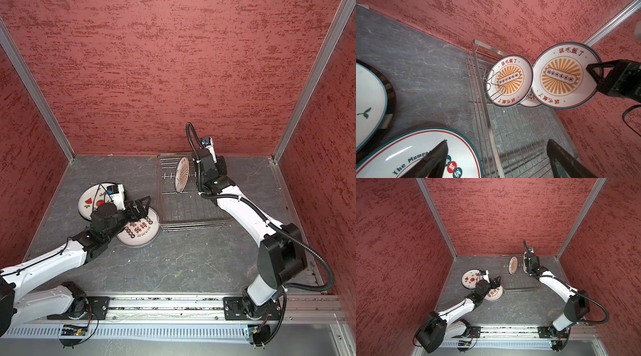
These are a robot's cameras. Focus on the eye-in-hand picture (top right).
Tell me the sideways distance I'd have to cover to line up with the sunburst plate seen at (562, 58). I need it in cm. It's 21.7 cm right.
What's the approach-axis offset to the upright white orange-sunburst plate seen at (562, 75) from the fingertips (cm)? Approximately 24.3 cm.
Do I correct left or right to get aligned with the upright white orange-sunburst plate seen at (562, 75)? I'm going with right.
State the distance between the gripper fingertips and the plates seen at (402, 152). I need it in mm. 186 mm away.
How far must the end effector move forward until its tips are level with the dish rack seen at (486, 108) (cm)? 11.1 cm ahead.
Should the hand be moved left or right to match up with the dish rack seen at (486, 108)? Left for the dish rack seen at (486, 108).
